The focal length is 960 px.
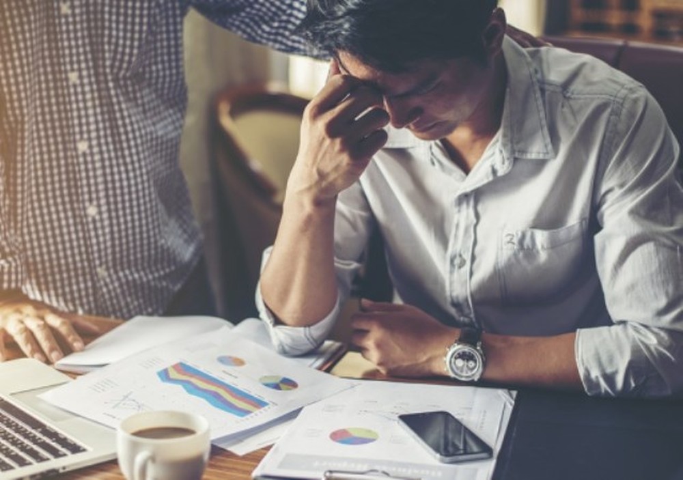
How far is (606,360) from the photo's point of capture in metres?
1.31

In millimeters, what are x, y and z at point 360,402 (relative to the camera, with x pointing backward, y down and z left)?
(-1278, 216, -25)

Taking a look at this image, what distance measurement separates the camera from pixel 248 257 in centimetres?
307

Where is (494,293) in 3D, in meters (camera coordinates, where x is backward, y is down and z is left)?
(-1.56, 0.09, -0.25)

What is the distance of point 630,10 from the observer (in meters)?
3.94

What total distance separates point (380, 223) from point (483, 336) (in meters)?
0.35

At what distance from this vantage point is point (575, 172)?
147 centimetres

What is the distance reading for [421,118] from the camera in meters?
1.41

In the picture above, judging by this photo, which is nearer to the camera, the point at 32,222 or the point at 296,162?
the point at 296,162

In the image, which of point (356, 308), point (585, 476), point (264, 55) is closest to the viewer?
point (585, 476)

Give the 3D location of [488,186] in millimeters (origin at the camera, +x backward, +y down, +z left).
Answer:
(-1535, -85, -235)

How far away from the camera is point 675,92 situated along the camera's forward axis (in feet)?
5.42

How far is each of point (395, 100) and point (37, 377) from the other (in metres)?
0.65

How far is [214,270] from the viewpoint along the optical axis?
10.7 feet

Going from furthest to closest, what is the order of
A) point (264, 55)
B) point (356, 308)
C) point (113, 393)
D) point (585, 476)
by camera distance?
point (264, 55) → point (356, 308) → point (113, 393) → point (585, 476)

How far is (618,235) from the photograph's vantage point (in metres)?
1.39

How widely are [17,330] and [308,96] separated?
2183 mm

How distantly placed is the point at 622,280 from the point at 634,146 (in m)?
0.20

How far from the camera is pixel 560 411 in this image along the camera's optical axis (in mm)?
1256

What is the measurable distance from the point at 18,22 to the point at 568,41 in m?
1.02

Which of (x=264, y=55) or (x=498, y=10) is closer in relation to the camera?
(x=498, y=10)

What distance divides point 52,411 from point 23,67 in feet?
2.66

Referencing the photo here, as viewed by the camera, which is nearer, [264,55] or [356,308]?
[356,308]
